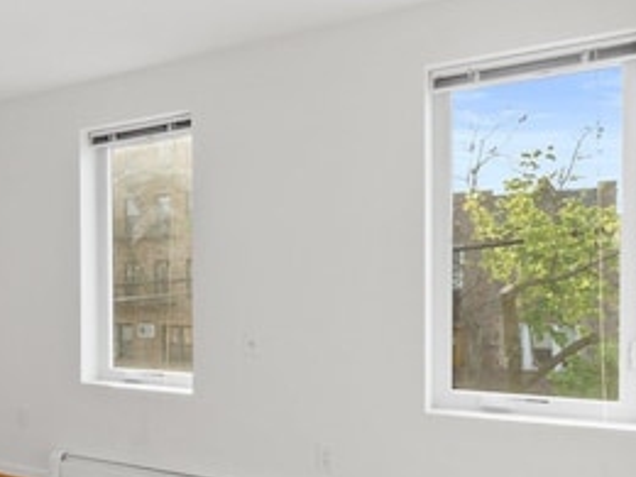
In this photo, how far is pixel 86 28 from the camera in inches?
132

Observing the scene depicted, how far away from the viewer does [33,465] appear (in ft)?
13.6

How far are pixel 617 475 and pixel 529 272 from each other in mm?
878

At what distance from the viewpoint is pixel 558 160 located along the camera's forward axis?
10.9ft

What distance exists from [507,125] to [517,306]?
81cm

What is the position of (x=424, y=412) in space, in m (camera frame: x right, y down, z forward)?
(0.45, 0.80, 3.30)

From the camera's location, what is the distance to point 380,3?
340 centimetres

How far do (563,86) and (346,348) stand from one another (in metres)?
1.46

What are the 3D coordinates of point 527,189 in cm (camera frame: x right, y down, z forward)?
(86, -20, 336)

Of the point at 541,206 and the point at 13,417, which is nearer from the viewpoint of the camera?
the point at 541,206

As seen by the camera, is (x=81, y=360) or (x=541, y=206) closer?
(x=541, y=206)

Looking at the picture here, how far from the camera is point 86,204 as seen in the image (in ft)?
13.9

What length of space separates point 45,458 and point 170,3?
9.38 feet

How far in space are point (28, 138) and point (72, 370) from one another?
1575mm

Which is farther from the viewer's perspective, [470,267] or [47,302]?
[47,302]

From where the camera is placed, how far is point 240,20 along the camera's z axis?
11.4ft

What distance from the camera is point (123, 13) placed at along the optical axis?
3.24 metres

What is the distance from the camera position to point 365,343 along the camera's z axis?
3.41 meters

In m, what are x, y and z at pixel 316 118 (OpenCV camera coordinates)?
(-0.04, -0.58, 3.60)

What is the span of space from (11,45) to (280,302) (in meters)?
1.96

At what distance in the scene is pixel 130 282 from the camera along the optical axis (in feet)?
13.8
